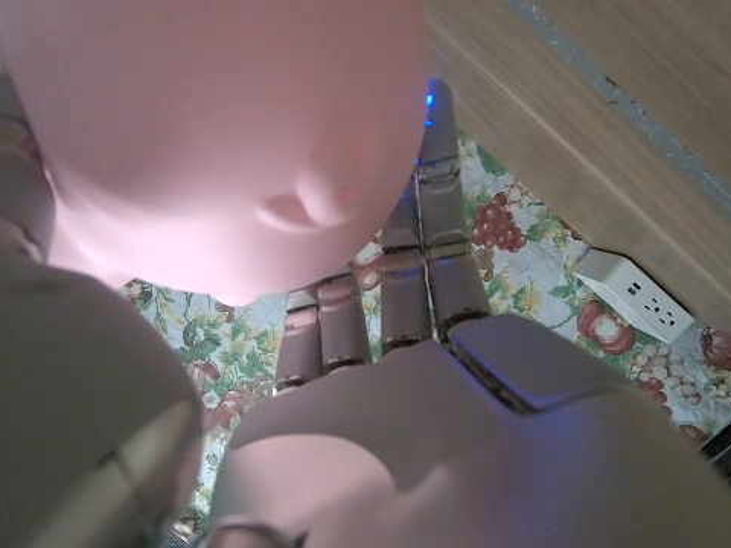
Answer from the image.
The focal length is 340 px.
closer to camera: the spot at (724, 337) or the spot at (497, 116)?
Answer:
the spot at (497, 116)
Depth estimate for the spot at (541, 49), please. I need it in centimeters. A rough figure will do.
Answer:
~28 cm
Tell which is farther away: the spot at (530, 160) or the spot at (672, 162).
Answer:
the spot at (530, 160)
How far from the camera would you say the spot at (609, 70) is (centimeters)? A rough figure will do.
Answer:
~25 cm
Let me check the distance from the spot at (530, 160) to the spot at (593, 70). I need it in centimeters. A rough figure will do.
Answer:
~20 cm
Camera distance of the spot at (593, 70) (centimeters)? A rough figure will do.
Answer:
~26 cm
How distant is the spot at (497, 116) from the spot at (609, 70) (centimeters)? A rough figure will do.
Answer:
~17 cm
